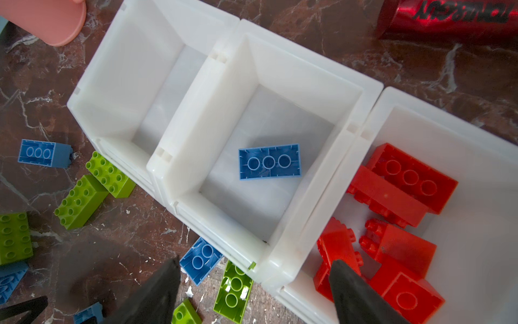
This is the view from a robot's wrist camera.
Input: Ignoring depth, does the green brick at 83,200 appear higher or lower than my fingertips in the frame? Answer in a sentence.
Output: The green brick at 83,200 is higher in the frame.
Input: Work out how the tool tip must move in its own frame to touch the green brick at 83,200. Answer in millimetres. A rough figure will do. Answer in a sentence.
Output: It's 215 mm left, 59 mm down and 131 mm forward.
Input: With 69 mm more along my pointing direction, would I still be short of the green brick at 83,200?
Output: Yes
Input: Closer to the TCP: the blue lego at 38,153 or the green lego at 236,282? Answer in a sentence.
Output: The green lego is the closer one.
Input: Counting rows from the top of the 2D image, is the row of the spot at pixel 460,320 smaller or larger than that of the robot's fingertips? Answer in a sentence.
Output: The row number is larger for the spot at pixel 460,320.
